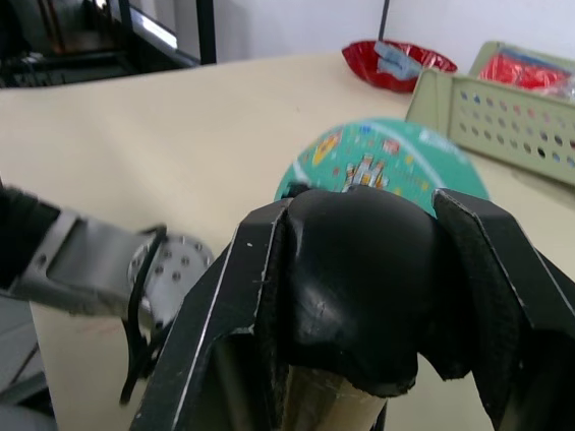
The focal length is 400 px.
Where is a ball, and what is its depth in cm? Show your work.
Location: (383, 157)
Opposite edges: (299, 155), (478, 173)
Span in pixels = sqrt((478 - 299)^2 + (173 - 155)^2) = 180 px
Real span ≈ 13.0 cm
Depth = focal length * real span / span in pixels = 400 * 13.0 / 180 = 28.9 cm
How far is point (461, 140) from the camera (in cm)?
58.0
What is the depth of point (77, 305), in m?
0.25
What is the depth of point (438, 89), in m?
0.57
